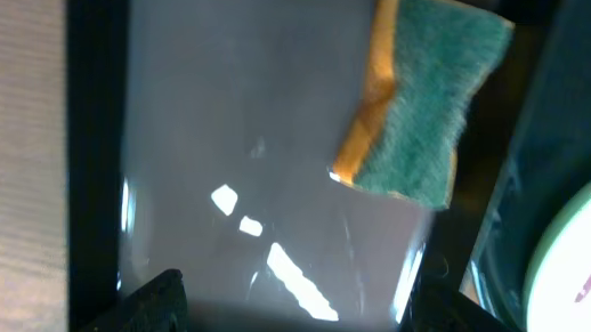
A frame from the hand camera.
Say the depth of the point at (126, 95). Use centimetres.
18.8 centimetres
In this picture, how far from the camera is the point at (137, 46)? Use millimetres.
181 millimetres
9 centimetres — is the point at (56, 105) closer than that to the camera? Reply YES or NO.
NO
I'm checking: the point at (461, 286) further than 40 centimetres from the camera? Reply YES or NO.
NO
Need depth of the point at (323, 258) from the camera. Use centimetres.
21.6 centimetres
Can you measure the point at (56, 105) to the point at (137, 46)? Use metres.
0.055 metres
